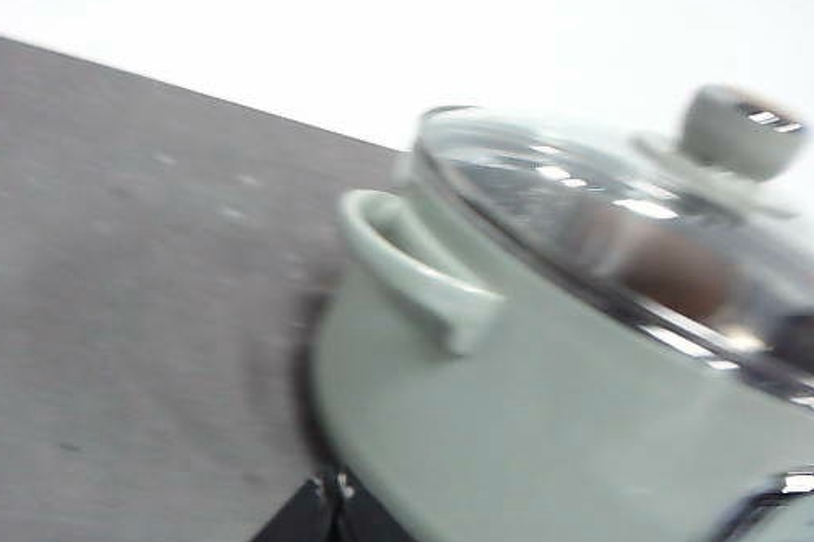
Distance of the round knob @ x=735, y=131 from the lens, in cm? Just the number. 27.2
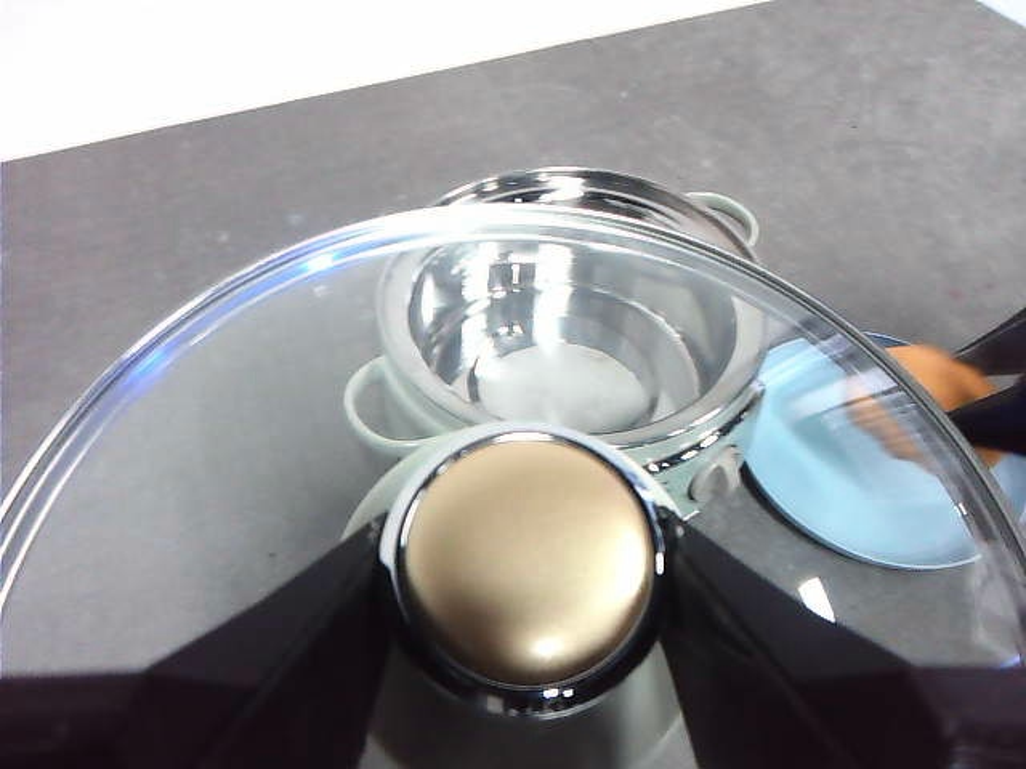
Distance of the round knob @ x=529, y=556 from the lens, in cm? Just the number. 10.3
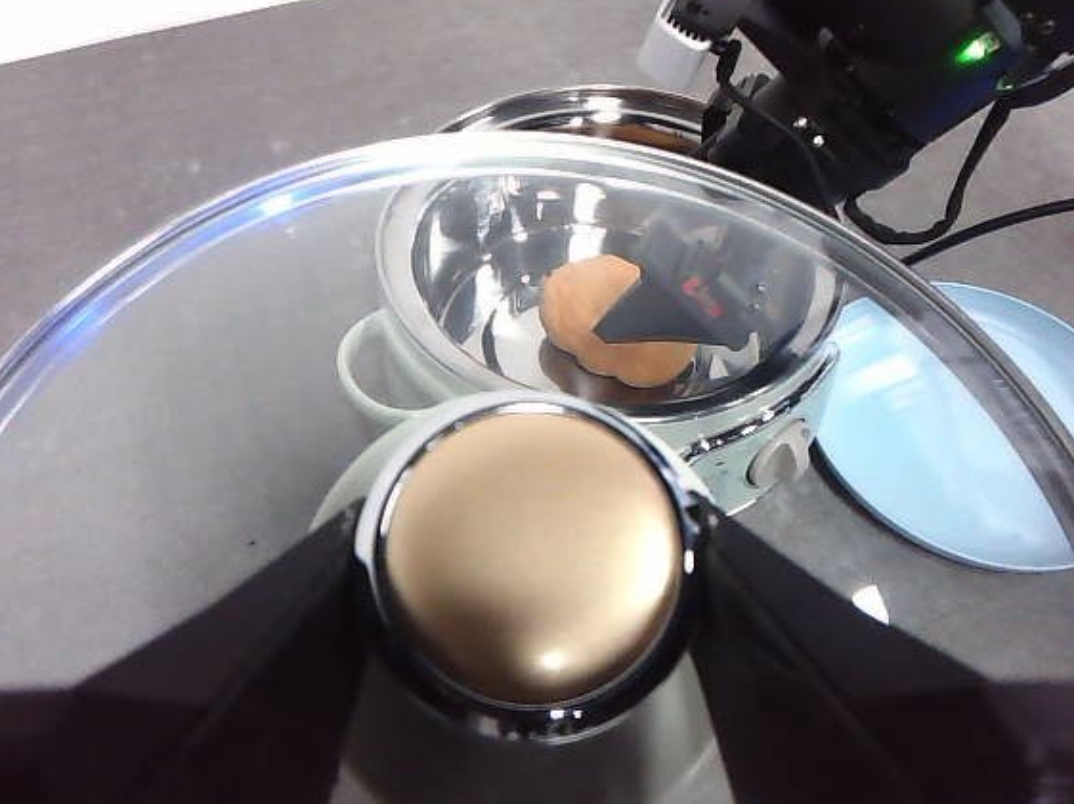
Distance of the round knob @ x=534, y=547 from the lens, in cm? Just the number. 10.4
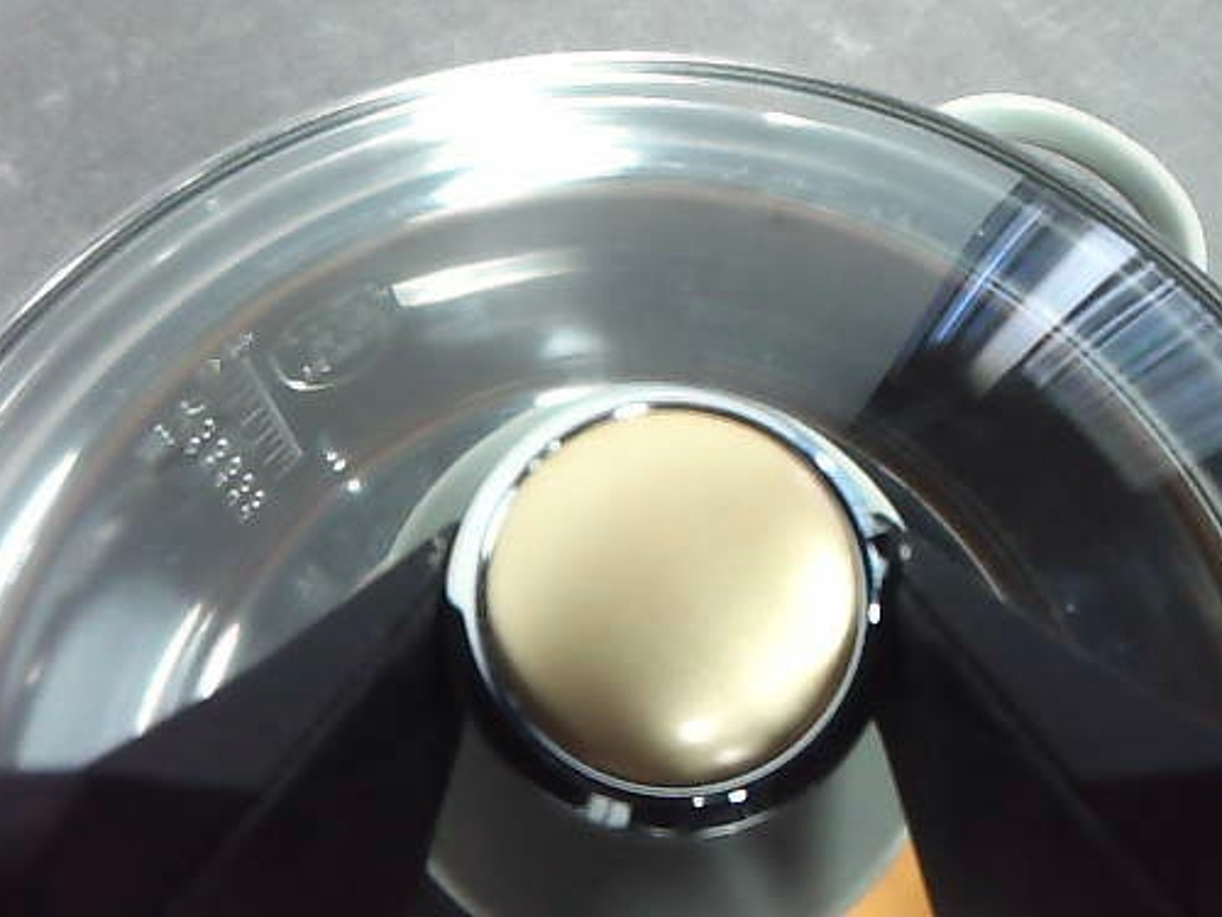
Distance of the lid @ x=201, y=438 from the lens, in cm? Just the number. 17.3
